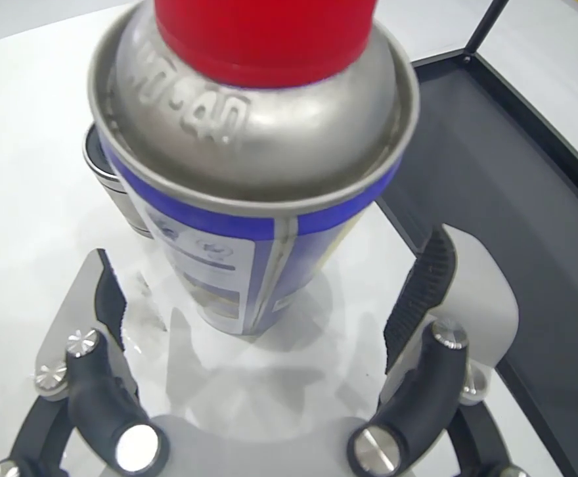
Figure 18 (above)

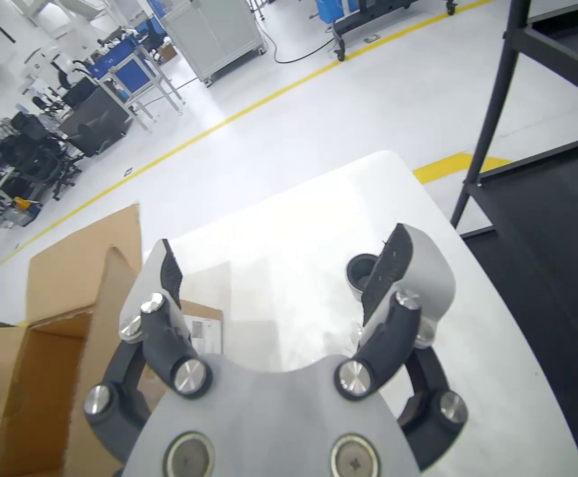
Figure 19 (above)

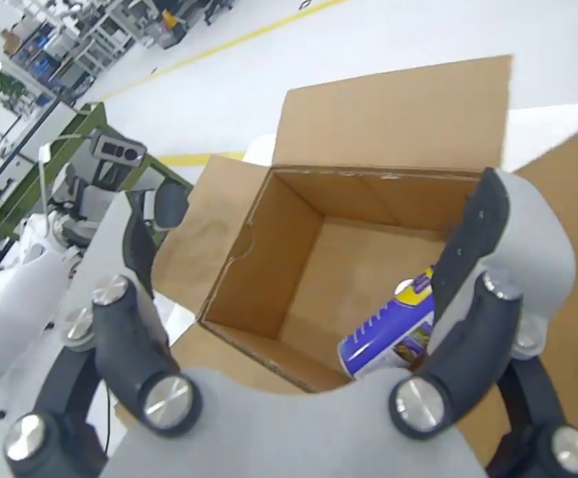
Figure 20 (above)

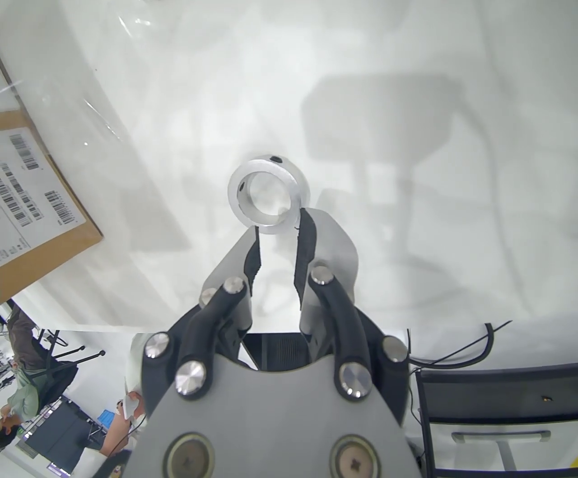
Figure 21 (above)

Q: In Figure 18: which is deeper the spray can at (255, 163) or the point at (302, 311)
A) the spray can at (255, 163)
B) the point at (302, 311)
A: B
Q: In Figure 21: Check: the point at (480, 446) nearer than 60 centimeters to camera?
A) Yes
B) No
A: B
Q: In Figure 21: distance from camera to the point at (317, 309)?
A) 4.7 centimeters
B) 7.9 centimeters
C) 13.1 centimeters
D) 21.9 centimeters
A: B
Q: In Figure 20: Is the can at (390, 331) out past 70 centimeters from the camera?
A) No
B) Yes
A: A
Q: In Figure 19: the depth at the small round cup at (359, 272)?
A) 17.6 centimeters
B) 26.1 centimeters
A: B
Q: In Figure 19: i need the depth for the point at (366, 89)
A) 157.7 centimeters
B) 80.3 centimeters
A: A
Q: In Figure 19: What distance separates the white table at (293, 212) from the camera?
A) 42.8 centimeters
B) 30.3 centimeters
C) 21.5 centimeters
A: A
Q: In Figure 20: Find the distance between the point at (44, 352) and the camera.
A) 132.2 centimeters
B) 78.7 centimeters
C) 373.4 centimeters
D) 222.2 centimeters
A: D
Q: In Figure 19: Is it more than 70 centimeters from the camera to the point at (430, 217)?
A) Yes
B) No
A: B
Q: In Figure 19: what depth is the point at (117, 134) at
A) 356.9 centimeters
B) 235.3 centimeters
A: A
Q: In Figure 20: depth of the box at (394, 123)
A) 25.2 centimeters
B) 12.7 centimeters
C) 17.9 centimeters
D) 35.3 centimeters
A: D
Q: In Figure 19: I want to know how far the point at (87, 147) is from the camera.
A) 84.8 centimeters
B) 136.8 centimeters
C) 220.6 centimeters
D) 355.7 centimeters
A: D
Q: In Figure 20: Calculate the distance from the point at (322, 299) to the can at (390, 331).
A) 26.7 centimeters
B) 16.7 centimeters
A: B
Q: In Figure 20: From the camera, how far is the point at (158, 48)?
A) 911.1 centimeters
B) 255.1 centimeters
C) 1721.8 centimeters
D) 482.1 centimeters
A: D
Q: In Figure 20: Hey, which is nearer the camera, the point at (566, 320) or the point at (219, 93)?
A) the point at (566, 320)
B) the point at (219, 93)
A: A
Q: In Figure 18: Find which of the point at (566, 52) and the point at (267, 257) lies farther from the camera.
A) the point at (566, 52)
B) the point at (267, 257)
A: A
